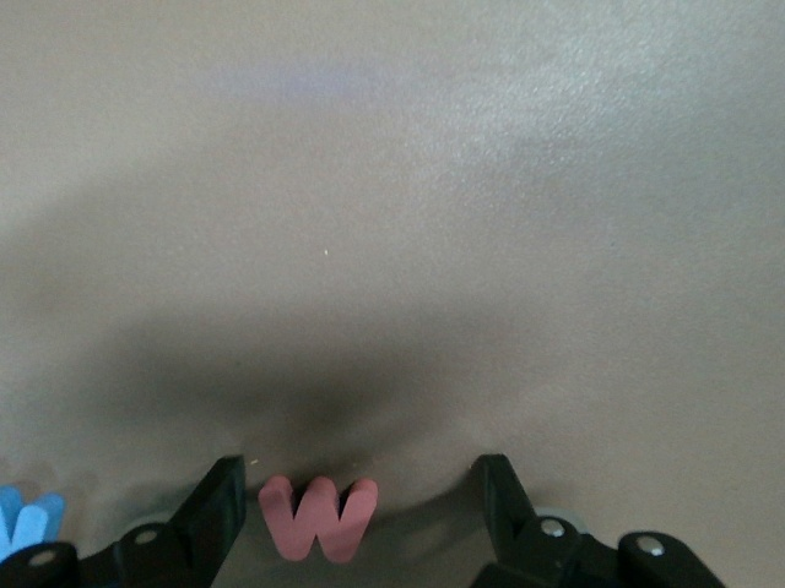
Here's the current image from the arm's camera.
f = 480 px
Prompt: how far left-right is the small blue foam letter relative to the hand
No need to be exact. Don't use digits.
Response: left one hundred two millimetres

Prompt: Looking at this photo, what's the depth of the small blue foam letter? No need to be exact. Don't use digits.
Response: one hundred forty-six millimetres

